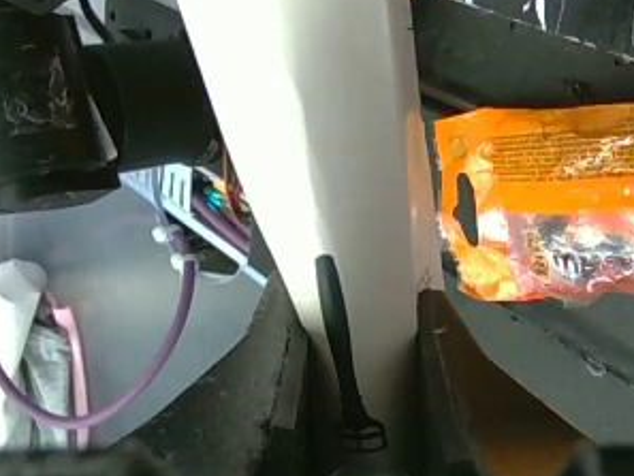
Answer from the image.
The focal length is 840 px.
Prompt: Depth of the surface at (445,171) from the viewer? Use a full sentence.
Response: The camera sees the surface at (445,171) at a depth of 31.7 cm.

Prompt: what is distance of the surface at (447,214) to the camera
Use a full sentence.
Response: The distance from the camera to the surface at (447,214) is 31.7 cm.

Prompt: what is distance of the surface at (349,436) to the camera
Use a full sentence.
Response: The distance between the camera and the surface at (349,436) comes out to 12.0 cm.

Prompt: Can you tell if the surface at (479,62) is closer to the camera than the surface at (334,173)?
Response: No

